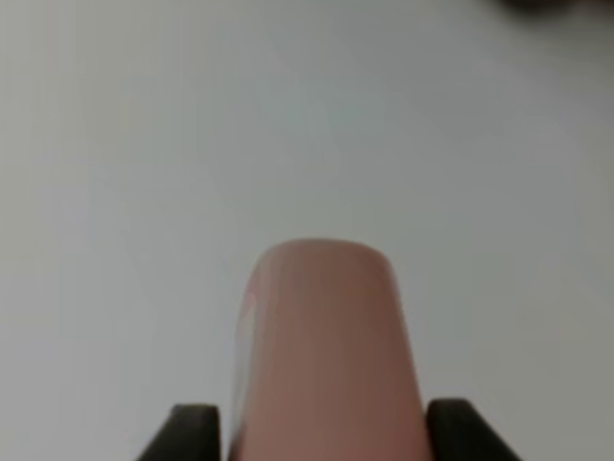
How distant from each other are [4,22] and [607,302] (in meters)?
0.27

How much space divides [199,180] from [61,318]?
0.08 m

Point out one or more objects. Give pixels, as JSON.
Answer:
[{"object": "pink bottle", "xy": [323, 370]}]

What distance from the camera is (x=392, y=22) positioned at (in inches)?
14.02

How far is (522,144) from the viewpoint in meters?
0.35

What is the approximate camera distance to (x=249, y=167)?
345mm

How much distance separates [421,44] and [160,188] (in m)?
0.13

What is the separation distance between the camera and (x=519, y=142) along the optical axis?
35.5 centimetres

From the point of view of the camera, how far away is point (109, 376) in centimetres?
33.1

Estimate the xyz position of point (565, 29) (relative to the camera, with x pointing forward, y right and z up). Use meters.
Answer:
(0.362, 0.111, 0.086)

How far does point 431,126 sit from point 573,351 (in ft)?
0.36

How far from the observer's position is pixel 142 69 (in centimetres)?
34.6

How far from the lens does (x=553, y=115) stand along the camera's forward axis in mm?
357

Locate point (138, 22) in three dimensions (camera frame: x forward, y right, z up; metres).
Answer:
(0.347, -0.070, 0.086)

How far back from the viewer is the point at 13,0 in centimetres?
34.3
